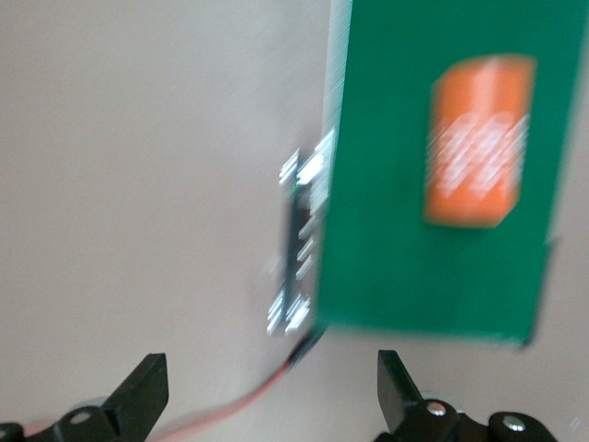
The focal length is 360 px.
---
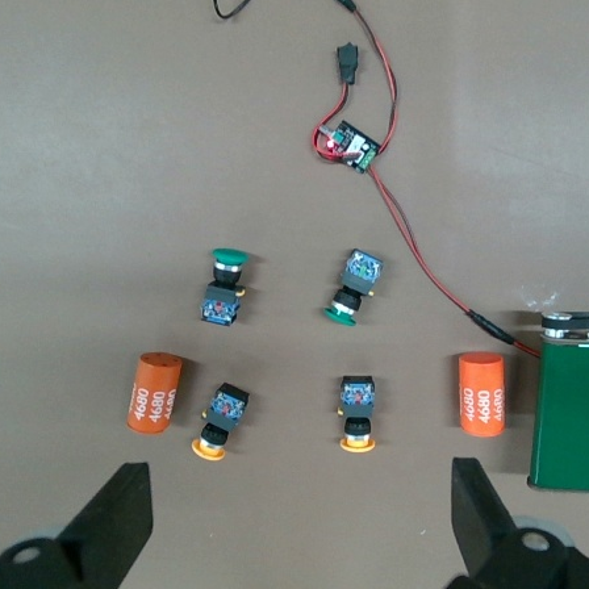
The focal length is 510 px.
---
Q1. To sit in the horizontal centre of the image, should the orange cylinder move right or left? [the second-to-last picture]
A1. Left

